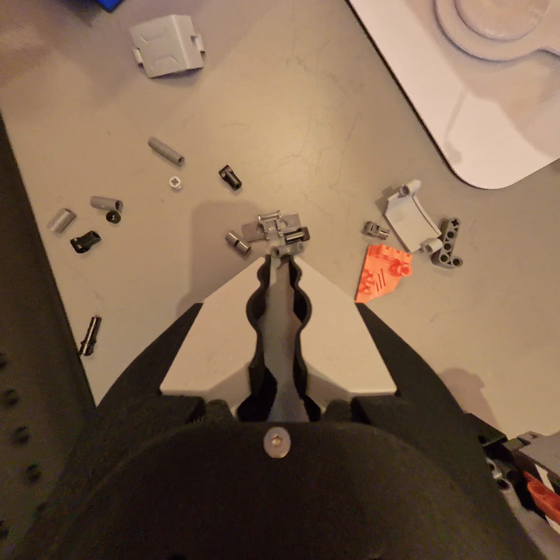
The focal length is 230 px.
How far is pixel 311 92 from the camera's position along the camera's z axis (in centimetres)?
16.5

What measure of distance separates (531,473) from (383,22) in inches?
11.07

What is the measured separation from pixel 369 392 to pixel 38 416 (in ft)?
0.591

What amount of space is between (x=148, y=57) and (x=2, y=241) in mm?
149

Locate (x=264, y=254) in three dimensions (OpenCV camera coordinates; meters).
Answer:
(-0.011, -0.017, 0.158)

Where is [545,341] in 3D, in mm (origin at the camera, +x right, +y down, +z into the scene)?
(174, 40, 154)

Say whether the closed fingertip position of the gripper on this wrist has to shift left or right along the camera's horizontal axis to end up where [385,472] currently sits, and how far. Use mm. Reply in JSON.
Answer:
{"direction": "right", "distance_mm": 20}

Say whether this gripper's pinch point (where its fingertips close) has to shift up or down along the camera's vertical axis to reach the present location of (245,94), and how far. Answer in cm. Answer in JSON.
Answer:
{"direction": "up", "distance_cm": 11.5}

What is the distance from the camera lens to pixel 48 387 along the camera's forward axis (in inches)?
5.35

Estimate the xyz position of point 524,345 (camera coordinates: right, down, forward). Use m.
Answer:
(0.160, 0.043, 0.154)

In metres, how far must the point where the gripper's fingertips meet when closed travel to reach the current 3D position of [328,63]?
0.143

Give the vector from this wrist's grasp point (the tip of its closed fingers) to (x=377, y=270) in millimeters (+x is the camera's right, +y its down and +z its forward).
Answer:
(64, 9, 3)

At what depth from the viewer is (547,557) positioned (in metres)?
0.091

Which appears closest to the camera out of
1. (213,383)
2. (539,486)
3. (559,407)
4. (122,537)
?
(122,537)

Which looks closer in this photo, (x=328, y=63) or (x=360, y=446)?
(x=360, y=446)

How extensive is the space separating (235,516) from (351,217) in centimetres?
15.6

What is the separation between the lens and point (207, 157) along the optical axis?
0.531ft

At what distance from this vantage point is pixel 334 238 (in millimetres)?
159

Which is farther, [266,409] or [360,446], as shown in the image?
[266,409]

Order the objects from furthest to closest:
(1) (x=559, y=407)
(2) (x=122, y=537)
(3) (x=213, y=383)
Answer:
(1) (x=559, y=407) → (3) (x=213, y=383) → (2) (x=122, y=537)

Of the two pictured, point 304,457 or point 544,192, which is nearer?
point 304,457

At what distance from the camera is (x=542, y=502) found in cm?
10.1

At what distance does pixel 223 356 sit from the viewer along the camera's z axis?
2.85 inches

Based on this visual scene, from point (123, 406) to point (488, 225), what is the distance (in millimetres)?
217

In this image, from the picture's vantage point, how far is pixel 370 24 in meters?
0.164

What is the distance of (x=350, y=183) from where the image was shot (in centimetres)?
16.1
